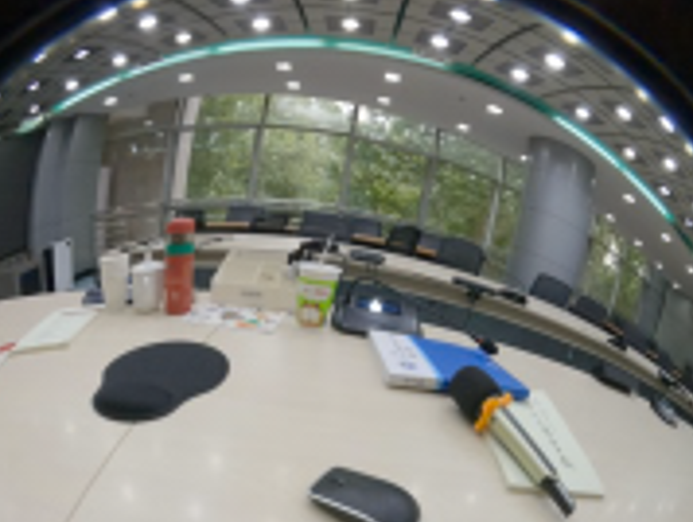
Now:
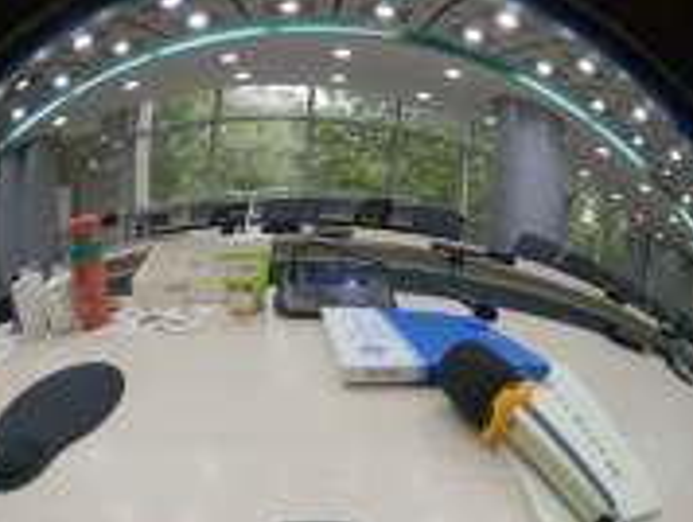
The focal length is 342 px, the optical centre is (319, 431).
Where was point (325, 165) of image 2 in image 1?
[357, 180]
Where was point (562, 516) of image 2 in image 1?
[521, 478]
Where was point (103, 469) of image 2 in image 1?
[229, 415]
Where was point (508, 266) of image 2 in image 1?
[519, 305]
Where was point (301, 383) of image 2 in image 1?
[358, 381]
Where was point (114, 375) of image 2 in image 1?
[216, 354]
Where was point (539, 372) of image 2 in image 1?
[520, 393]
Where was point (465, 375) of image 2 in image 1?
[466, 388]
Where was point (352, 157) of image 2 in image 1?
[385, 176]
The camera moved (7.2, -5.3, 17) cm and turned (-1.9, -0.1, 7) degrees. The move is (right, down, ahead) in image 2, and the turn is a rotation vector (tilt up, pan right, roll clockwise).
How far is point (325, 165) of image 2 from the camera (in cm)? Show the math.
Same point in image 1: (357, 180)
Lens distortion: too large to triangulate
Depth ≈ 378.2 cm
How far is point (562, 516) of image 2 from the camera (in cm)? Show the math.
Same point in image 1: (521, 478)
Lens distortion: too large to triangulate
Depth ≈ 21.9 cm
